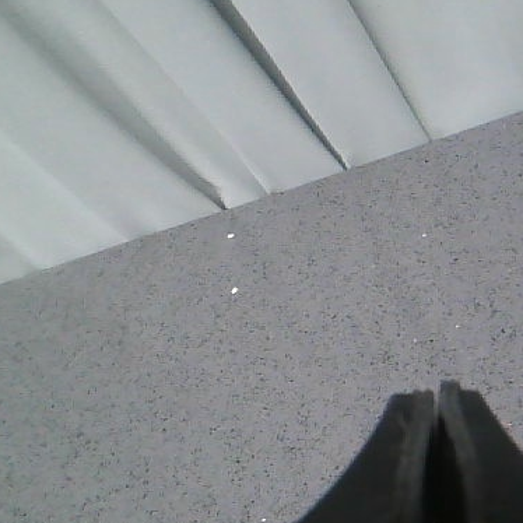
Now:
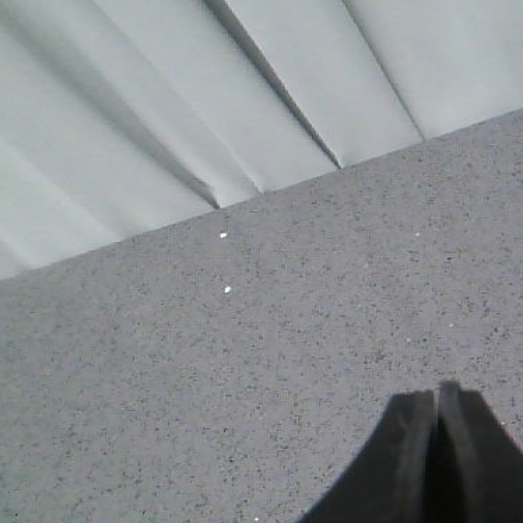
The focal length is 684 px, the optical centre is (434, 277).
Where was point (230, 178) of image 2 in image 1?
[236, 178]
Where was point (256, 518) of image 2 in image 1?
[263, 518]
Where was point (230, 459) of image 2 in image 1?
[236, 459]
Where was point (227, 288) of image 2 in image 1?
[234, 289]
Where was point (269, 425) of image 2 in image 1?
[276, 426]
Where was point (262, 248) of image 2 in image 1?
[268, 248]
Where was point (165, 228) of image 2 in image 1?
[172, 229]
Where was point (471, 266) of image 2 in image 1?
[478, 267]
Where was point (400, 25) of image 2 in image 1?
[407, 26]
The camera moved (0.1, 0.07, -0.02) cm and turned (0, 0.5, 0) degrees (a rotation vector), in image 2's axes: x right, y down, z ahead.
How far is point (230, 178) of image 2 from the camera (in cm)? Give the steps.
Same point in image 1: (236, 178)
Lens distortion: small
With the camera's turn undone = (236, 178) rotated by (0, -0.5, 0) degrees = (230, 178)
Shift in x = 230 − 230 = 0 px, too small to triangulate
Depth by eye ≈ 68.4 cm
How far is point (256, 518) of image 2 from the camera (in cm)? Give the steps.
Same point in image 1: (263, 518)
Lens distortion: small
With the camera's turn undone = (263, 518) rotated by (0, -0.5, 0) degrees = (257, 519)
Shift in x = 257 − 256 = 1 px, too small to triangulate
Depth by eye ≈ 47.6 cm
